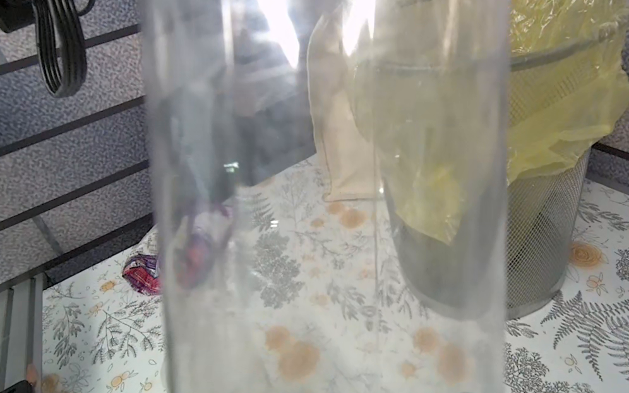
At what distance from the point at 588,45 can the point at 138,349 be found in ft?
1.755

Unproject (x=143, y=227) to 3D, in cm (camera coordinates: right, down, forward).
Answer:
(-28.6, 4.6, 73.8)

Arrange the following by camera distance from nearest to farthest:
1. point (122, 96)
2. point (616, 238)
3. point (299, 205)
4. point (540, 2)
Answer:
point (299, 205) → point (540, 2) → point (616, 238) → point (122, 96)

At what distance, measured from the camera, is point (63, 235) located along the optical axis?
68.1cm

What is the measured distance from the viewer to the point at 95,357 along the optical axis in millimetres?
531

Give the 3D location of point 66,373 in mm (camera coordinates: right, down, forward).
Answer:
(-286, 190, 520)

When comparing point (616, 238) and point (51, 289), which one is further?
point (51, 289)

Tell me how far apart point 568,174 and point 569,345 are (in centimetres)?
16.2

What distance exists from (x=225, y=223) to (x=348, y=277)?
19mm

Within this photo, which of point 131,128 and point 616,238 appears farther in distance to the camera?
point 131,128

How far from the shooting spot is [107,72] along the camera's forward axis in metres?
0.617

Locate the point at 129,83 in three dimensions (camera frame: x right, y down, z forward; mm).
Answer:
(-270, -156, 636)

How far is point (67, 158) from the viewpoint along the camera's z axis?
63.8cm

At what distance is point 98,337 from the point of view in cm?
55.4

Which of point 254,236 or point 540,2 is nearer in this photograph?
point 254,236

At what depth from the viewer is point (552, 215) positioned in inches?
14.88

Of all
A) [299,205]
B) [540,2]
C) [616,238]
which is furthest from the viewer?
[616,238]

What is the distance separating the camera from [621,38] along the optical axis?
29.0 centimetres

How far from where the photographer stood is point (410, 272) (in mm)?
61

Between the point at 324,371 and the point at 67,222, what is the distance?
2.367 ft

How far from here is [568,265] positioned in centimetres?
45.5

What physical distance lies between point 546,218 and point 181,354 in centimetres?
39.0

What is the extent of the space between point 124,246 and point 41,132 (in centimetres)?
21.3
